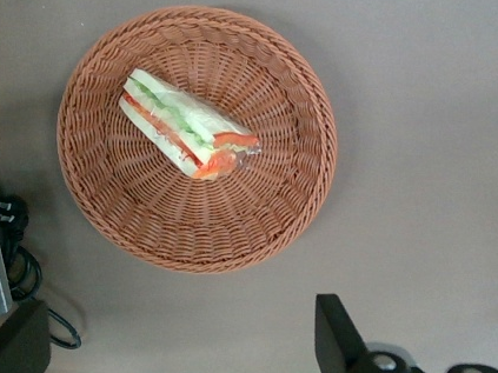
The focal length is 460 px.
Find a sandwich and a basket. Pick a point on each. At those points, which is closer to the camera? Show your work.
Sandwich: at (207, 145), depth ≈ 40.1 cm
Basket: at (179, 222), depth ≈ 55.4 cm
Depths: 40.1 < 55.4
Answer: sandwich
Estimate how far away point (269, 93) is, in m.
0.503
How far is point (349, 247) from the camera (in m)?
0.573
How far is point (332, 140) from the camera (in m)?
0.475
